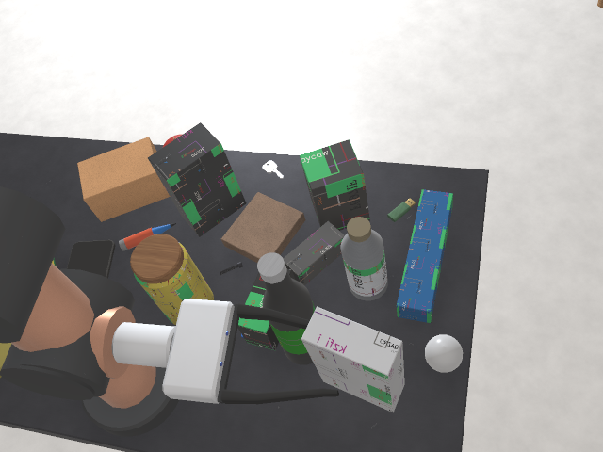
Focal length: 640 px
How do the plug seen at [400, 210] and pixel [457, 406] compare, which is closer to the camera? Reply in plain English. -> Pixel [457, 406] is closer.
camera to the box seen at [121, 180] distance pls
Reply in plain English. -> 40.3 inches from the camera.
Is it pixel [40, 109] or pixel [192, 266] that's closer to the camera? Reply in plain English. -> That's pixel [192, 266].
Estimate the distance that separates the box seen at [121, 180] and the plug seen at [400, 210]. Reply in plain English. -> I'd say 17.6 inches.
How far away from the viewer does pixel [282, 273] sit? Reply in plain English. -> It's about 27.6 inches away.
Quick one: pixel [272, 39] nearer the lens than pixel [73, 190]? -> nope
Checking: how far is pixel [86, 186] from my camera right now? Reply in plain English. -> It's about 40.5 inches away.
